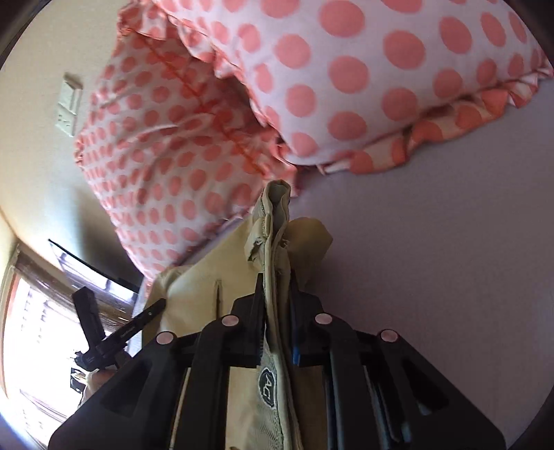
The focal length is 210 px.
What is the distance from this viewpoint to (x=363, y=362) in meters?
0.06

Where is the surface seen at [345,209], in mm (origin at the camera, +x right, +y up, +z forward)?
(53, 12, 159)

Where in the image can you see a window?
(31, 346)

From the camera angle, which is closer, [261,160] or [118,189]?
[261,160]

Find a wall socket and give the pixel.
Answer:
(69,107)

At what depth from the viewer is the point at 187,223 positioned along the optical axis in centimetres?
28.4

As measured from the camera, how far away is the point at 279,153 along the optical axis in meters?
0.22

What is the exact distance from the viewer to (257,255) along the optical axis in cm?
13.1

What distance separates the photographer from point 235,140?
28.8 cm

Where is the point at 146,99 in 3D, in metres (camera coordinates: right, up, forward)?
(-0.193, 0.187, 0.233)

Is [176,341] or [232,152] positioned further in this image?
[232,152]

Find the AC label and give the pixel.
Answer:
[268,380]

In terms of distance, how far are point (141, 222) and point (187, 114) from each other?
0.20 meters

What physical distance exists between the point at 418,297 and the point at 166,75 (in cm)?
37.5

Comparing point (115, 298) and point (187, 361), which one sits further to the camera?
point (115, 298)

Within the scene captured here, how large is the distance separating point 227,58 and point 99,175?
0.37m

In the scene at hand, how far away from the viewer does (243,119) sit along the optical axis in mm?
304

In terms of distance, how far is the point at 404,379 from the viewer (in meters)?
0.04

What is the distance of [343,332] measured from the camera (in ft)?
0.23

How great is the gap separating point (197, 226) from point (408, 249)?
25.9 cm
